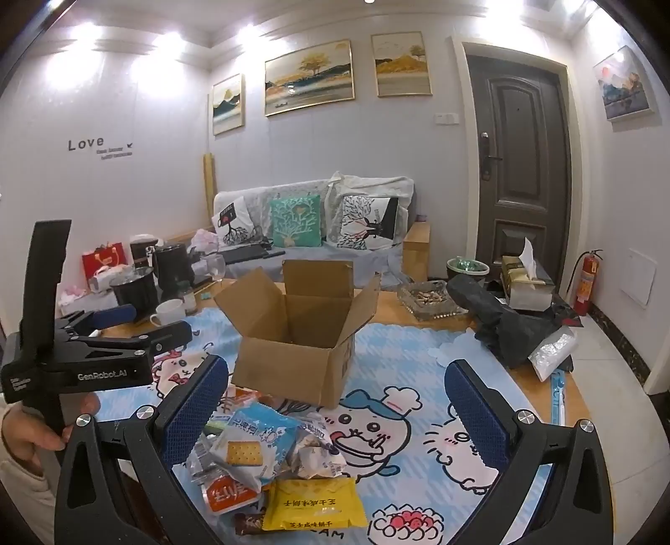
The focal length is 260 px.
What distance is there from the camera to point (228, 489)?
20.3 cm

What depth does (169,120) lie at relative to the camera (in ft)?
5.288

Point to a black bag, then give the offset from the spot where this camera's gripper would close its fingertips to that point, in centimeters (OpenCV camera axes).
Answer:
(506, 328), offset (30.2, 3.8, 24.7)

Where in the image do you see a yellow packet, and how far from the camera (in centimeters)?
(314,505), 19.0 centimeters

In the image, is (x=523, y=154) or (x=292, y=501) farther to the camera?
(x=523, y=154)

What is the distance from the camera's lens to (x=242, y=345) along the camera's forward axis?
1.128 ft

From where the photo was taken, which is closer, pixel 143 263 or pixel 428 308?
pixel 428 308

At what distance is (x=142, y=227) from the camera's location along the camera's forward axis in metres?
1.630

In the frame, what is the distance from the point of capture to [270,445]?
0.731ft

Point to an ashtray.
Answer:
[429, 300]

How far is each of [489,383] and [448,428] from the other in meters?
0.123

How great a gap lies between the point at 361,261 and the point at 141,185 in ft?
6.065

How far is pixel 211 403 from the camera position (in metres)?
0.093

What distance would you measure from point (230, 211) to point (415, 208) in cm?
152.9

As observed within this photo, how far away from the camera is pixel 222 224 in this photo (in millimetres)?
2076

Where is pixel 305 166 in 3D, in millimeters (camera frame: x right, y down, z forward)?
(-231, -948, 1884)

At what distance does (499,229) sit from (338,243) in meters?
1.315

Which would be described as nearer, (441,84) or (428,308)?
(428,308)

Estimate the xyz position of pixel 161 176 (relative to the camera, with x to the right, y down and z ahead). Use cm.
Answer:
(-149.1, -94.7, 171.7)

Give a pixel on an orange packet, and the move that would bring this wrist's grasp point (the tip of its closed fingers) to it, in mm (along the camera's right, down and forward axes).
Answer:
(228, 494), offset (-117, 194, 67)

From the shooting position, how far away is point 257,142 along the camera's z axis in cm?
195.2
